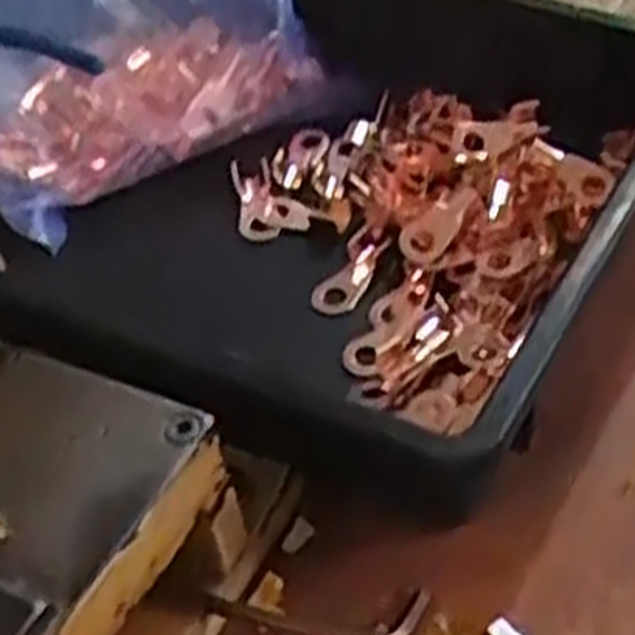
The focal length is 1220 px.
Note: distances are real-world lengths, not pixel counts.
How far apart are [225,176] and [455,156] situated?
10.5 centimetres

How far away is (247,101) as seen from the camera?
588 millimetres

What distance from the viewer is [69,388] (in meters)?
0.388

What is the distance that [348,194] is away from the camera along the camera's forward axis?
54.4 centimetres

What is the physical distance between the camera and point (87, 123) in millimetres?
569

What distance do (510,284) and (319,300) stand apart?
0.080 meters

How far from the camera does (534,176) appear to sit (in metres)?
0.505

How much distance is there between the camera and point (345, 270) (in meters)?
0.520

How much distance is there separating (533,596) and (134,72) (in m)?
0.326

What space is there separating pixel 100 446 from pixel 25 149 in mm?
233

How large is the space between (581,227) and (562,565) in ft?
0.467

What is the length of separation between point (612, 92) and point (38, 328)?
0.272 metres

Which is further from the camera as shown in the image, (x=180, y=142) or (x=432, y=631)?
(x=180, y=142)

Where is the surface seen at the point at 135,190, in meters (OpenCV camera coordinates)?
(-0.083, -0.058, 0.575)

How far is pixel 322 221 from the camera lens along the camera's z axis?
1.760 ft

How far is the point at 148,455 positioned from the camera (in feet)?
1.185

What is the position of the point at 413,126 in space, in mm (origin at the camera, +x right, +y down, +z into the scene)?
(45, -89, 572)

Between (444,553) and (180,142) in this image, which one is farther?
(180,142)

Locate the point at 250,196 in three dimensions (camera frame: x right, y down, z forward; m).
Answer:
(-0.030, -0.054, 0.561)

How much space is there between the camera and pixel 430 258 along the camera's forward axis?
50.3cm
